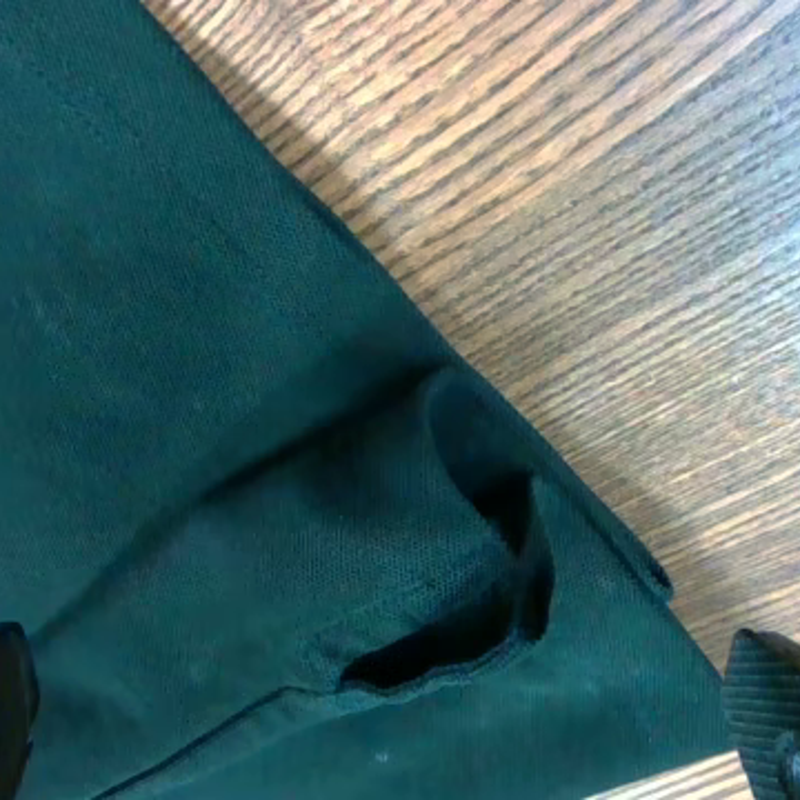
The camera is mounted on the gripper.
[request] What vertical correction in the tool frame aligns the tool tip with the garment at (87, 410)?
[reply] 0.8 cm up
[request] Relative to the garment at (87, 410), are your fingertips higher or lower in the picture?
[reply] lower
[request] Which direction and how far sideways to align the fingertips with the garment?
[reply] 6.3 cm to the left
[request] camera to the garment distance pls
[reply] 14.5 cm
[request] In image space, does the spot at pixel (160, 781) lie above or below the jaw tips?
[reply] below
